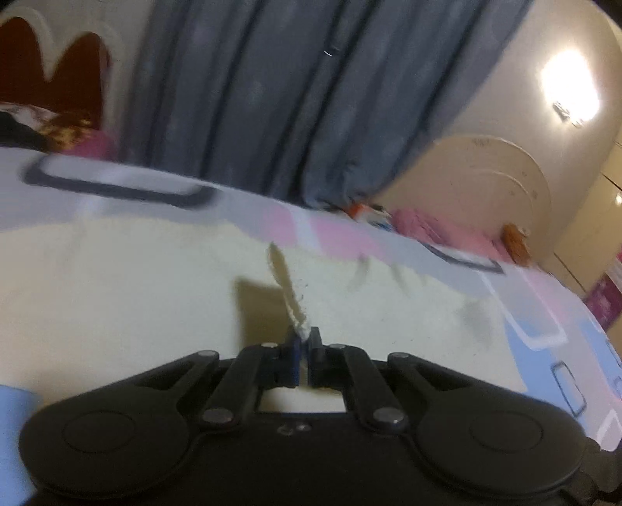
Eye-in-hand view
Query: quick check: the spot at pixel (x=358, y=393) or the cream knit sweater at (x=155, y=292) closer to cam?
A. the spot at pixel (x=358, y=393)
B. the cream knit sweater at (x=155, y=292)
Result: A
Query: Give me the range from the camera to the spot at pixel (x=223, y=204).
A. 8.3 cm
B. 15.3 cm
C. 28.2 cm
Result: C
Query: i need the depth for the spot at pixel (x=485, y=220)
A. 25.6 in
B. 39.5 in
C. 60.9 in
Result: C
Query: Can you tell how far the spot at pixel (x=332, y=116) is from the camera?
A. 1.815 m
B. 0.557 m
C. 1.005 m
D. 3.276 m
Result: C
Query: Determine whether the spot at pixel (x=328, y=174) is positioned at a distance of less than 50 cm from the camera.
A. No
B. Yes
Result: A
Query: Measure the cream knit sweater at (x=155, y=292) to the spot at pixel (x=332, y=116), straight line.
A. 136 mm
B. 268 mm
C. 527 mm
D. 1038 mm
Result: D
